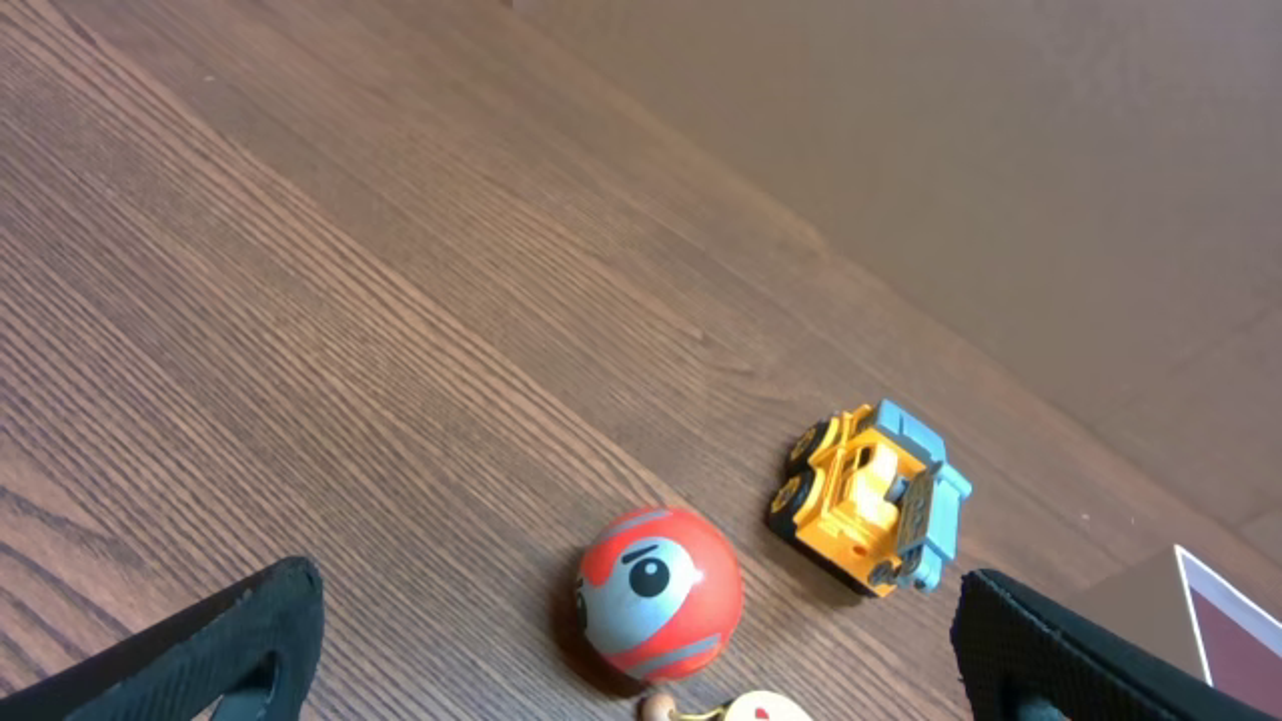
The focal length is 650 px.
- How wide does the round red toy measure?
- roughly 5.6 centimeters
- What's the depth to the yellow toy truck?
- roughly 28.0 centimeters
